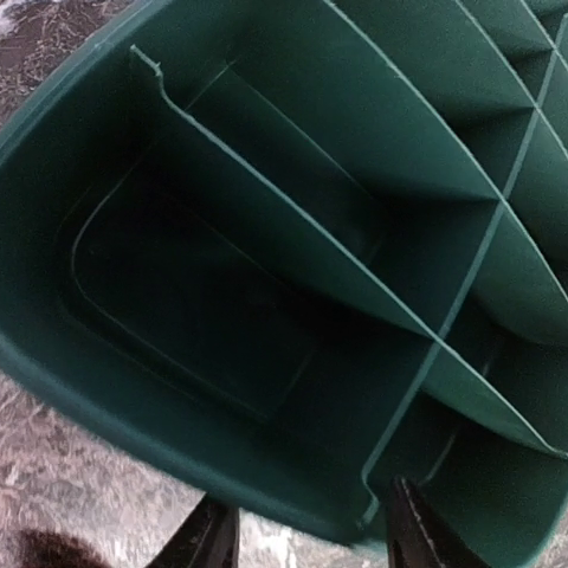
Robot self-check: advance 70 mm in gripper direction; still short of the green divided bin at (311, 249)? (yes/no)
No.

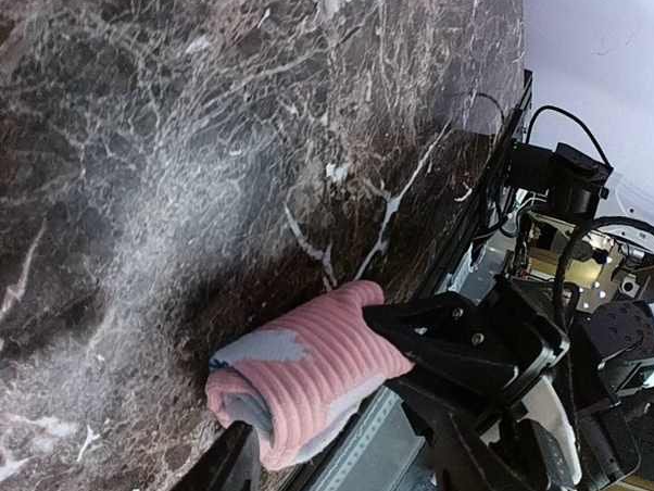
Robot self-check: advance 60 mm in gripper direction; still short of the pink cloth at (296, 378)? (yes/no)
No.

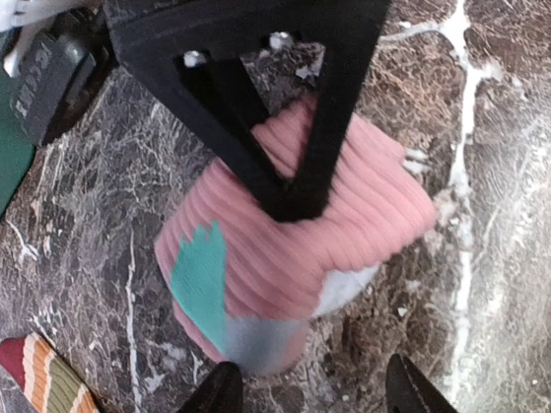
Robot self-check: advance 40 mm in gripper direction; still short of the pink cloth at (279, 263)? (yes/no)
No.

